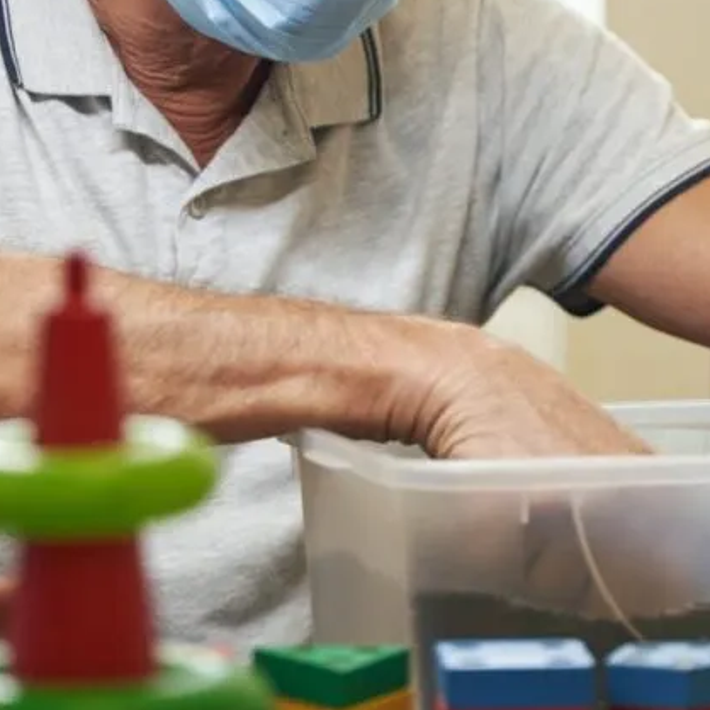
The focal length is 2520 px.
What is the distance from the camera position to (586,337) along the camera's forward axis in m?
2.62

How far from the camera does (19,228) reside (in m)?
1.56

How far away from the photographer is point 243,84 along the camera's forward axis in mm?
1632

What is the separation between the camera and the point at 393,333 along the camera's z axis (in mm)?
1254

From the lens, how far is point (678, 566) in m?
1.03

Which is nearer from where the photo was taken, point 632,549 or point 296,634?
point 632,549

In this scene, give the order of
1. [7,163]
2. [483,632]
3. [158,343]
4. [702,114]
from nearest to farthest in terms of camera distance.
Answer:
1. [483,632]
2. [158,343]
3. [7,163]
4. [702,114]

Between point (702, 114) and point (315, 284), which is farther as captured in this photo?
point (702, 114)

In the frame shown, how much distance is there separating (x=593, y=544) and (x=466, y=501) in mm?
57

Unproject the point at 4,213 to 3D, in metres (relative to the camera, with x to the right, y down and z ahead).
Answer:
(-0.22, -0.09, 1.56)

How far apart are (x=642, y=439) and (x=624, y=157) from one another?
486 mm

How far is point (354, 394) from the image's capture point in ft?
4.11

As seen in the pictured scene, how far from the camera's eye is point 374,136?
1659 millimetres

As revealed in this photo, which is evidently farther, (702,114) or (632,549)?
(702,114)

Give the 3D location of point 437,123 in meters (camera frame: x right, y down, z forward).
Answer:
(0.05, -0.15, 1.68)

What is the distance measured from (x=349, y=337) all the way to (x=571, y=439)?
0.15 m

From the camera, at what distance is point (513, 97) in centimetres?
171

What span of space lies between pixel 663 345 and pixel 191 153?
108 cm

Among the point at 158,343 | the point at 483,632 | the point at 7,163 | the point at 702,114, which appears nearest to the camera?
the point at 483,632

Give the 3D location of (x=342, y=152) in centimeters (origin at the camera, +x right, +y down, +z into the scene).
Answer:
(-1, -13, 164)

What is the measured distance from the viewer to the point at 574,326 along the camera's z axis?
265cm

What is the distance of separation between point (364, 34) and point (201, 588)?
401mm

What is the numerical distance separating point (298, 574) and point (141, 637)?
93cm
